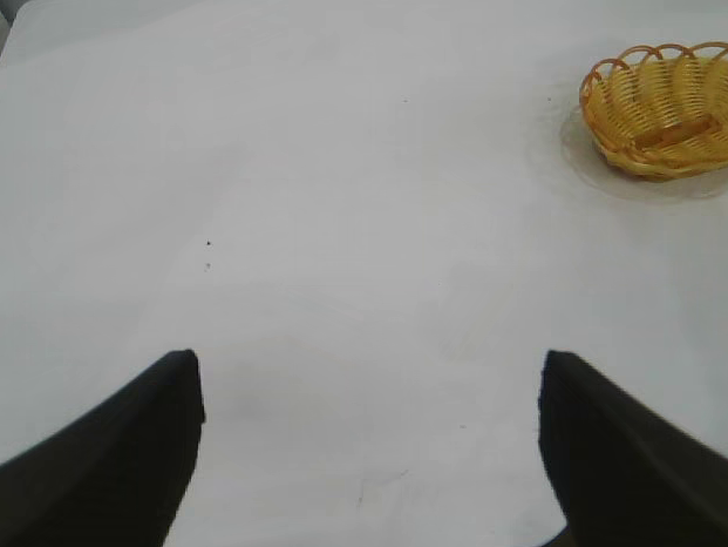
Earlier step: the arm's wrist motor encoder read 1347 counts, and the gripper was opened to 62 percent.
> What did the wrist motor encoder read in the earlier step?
The wrist motor encoder read 1347 counts.
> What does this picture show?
It shows a robot gripper's view of a light, mostly empty surface with a small wicker-style basket on it.
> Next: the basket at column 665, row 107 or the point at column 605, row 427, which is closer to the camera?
point at column 605, row 427
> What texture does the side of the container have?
A woven, wicker-like texture
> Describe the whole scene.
A yellowish woven basket with a looped rim sits near the upper right of a pale, mostly bare surface, cut off by the edge of the photo. A few small dark specks mark the surface. Two dark gripper fingers reach in from the bottom corners.
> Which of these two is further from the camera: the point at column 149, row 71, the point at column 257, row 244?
point at column 149, row 71
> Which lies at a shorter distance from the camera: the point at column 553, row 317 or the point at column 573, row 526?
point at column 573, row 526
